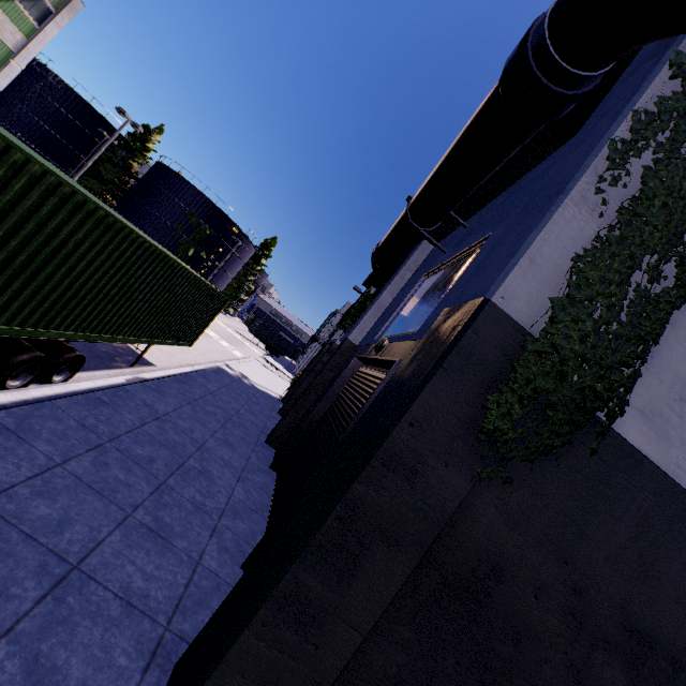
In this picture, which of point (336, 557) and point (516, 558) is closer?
point (336, 557)

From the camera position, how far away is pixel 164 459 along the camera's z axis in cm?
705

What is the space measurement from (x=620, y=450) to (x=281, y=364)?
159 feet

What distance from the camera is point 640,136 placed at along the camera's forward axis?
3.37 metres

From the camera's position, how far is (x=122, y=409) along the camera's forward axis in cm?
764

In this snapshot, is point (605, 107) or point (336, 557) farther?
point (605, 107)

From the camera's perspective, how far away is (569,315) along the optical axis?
10.1 feet

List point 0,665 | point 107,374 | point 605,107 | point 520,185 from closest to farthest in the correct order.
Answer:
point 0,665
point 605,107
point 520,185
point 107,374

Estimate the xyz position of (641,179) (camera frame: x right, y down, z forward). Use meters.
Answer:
(2.95, -1.61, 3.39)

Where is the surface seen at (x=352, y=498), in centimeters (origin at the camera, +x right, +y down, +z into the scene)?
(8, 137, 301)

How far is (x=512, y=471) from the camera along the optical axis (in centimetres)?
372

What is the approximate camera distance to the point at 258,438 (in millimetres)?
12516

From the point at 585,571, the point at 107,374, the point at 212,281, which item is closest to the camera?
the point at 585,571

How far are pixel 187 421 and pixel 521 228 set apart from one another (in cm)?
915

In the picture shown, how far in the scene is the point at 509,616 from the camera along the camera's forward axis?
12.1ft

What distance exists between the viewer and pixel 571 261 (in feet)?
10.6

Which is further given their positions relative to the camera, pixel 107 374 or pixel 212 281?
pixel 212 281

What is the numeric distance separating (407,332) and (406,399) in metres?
4.30

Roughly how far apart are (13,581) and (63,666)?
0.96 m

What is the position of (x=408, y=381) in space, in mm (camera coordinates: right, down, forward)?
(663, 383, 3451)

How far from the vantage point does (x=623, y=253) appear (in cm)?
327

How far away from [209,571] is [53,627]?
223 centimetres

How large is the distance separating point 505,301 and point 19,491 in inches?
236
